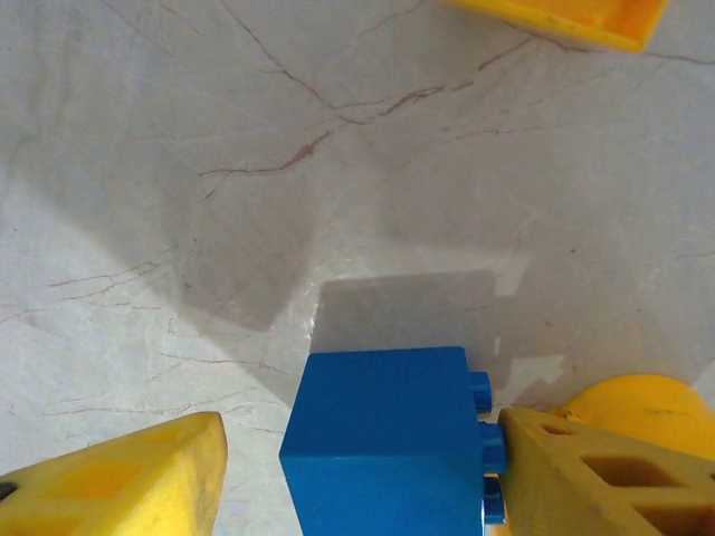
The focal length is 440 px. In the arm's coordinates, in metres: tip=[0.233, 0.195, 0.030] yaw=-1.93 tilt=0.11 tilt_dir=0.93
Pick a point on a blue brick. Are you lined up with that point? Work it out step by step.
Blue brick: at (380, 462)
Where the gripper would land: (359, 434)
Gap right in the picture ≈ 0.005 m
Gap up in the picture ≈ 0.004 m
Picture right, in the arm's axes = (cos(yaw), sin(yaw)) = (cos(-1.93), sin(-1.93)) = (-0.352, -0.936)
Picture up, in the arm's axes = (-sin(yaw), cos(yaw)) = (0.936, -0.352)
Move = gap right × picture right + gap up × picture up = 0.005 × (-0.352, -0.936) + 0.004 × (0.936, -0.352) = (0.002, -0.006) m
Target = tip + move = (0.233, 0.195) + (0.002, -0.006) = (0.235, 0.189) m
Length of the move = √(0.002² + (-0.006)²) = 0.006 m
Lined up (within 0.02 m)? 0.006 < 0.02, so yes
